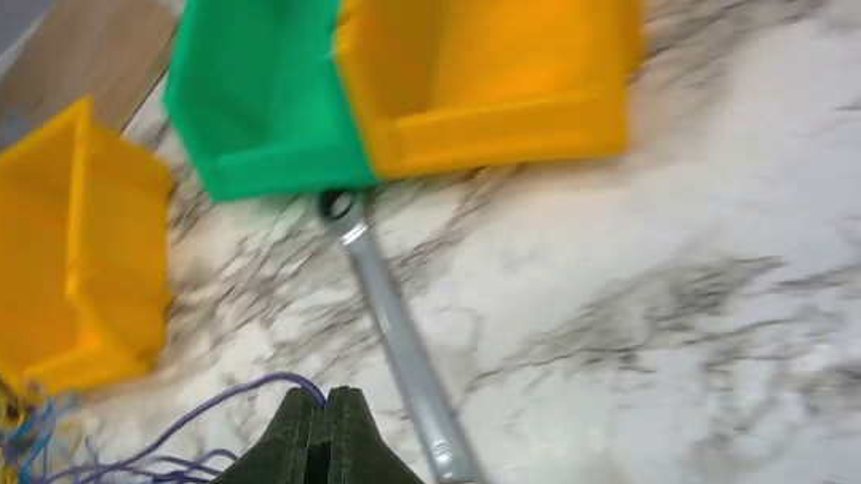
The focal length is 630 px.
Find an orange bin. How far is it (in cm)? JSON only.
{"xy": [489, 48], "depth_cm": 33.3}
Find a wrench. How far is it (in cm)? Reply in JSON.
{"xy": [462, 483], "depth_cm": 27.7}
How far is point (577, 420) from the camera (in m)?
0.267
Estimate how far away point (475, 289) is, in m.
0.308
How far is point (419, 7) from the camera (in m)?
0.332
